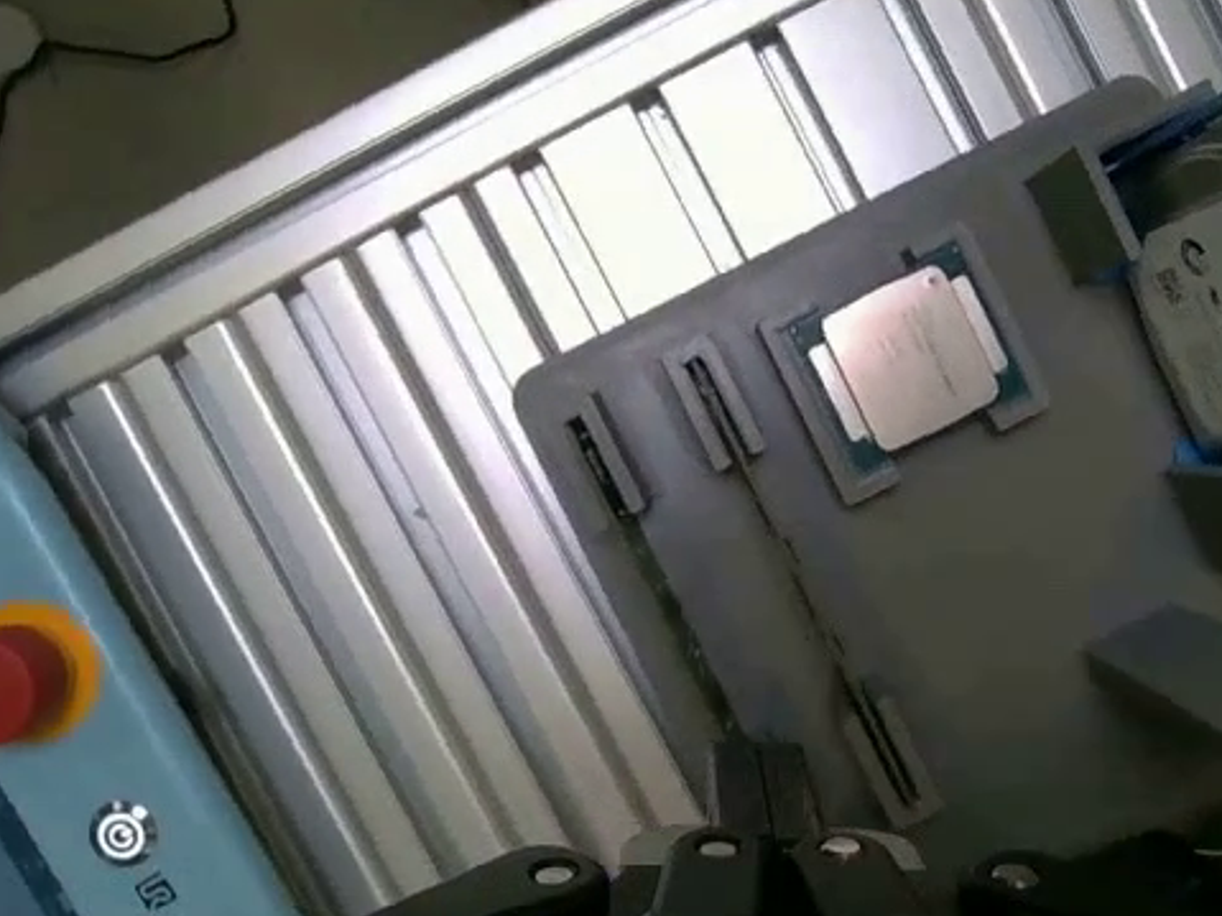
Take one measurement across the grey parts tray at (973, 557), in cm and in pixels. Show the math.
Physical span ~ 17.4 cm
Opposite edges: (640, 678), (1181, 431)
Apparent span = sqrt((1181 - 640)**2 + (678 - 431)**2) = 595 px
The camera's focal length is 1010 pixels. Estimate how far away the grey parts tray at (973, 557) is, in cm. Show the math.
Depth = focal length * physical span / apparent span = 1010 * 17.4 / 595 = 29.5 cm
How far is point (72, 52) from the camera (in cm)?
114.0
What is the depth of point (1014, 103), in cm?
29.5
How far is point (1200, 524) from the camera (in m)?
0.284
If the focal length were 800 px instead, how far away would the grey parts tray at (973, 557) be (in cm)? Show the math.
Depth = focal length * physical span / apparent span = 800 * 17.4 / 595 = 23.4 cm
